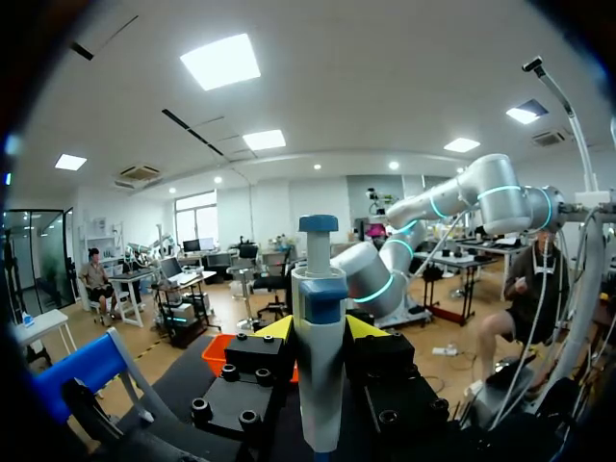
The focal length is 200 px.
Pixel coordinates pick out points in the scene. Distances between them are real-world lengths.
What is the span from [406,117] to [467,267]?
2.192m

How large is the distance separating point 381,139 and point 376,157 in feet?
2.502

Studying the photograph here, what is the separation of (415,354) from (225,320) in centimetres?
240.8

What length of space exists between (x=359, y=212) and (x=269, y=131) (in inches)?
136.07

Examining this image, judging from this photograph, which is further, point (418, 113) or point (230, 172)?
point (230, 172)

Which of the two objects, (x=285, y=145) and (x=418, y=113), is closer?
(x=418, y=113)

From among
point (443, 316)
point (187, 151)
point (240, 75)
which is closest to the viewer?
point (240, 75)

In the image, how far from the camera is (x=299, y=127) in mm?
2661

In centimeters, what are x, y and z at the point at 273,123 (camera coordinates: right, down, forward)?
(-61.1, -162.9, 245.4)

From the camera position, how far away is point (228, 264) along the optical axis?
16.429ft

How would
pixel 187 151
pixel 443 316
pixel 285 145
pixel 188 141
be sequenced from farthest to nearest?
pixel 285 145
pixel 187 151
pixel 188 141
pixel 443 316

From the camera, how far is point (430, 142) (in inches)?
125.23

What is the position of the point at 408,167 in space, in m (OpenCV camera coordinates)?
(2.383, -1.927, 4.769)

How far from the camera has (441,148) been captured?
3.429 meters

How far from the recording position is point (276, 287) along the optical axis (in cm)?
251.0

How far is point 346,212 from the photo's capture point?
17.674 feet

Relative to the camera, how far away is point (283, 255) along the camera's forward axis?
3893mm

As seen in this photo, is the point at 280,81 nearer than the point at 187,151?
Yes

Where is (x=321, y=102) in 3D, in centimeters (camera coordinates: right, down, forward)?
(4.7, -165.7, 203.8)

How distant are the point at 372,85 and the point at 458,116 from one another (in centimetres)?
153.2

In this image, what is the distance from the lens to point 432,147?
3.421 m

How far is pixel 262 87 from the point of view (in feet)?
5.216

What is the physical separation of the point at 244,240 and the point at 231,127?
3.399m
